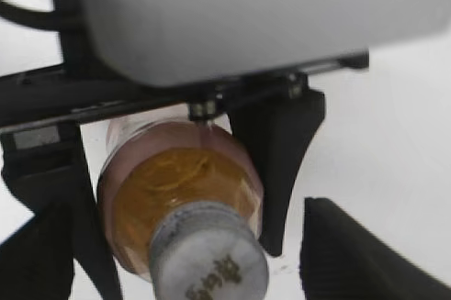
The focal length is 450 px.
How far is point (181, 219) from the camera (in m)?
0.120
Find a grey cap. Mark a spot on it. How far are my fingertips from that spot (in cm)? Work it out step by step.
Where the fingertips would meet: at (191, 235), depth ≈ 12.1 cm
Grey cap: at (208, 261), depth ≈ 10.8 cm
Forward = object depth - fingertip depth = 10.8 - 12.1 = -1.3 cm
Right of the fingertips ≈ 0.4 cm
Down from the fingertips ≈ 0.3 cm
Straight-line distance = √(forward² + right² + down²) = √((-1.3)² + 0.4² + 0.3²) = 1.4 cm
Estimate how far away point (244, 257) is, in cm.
10.9
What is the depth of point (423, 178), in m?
0.369
